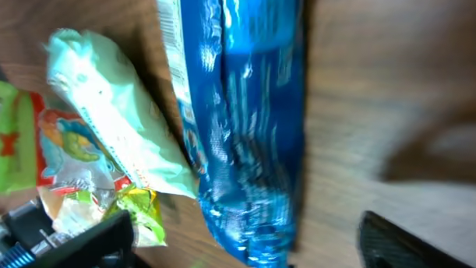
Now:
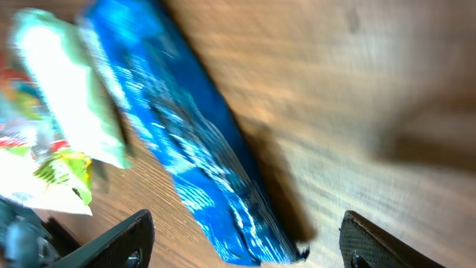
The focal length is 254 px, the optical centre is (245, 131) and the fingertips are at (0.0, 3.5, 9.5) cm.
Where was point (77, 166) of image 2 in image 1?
[143, 202]
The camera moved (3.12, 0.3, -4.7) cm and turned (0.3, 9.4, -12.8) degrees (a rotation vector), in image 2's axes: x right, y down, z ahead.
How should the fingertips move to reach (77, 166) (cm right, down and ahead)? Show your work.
Match in image 1: (143, 202)
Lens distortion: small
Corrected for the turn = (143, 202) rotated by (-0.3, -9.4, 12.8) degrees = (76, 178)
Shift in y = 178 - 166 = 12 px
Pixels from centre = 178 - 131 = 47 px
Depth = (focal length * move down - pixels from centre * move ahead) / shift = (254 * 0.3 - 47 * (-4.7)) / 12 = (76.2 - (-220.9)) / 12 = 297.1 / 12 = 24.8 cm
Right of the camera: about -16.6 cm
Down from the camera: about 3.5 cm
Offset = (right, down, depth) - fingertips = (-16.6, 3.5, 24.8) - (0.0, 3.5, 9.5) = (-16.6, 0.0, 15.3) cm
Between the fingers? no
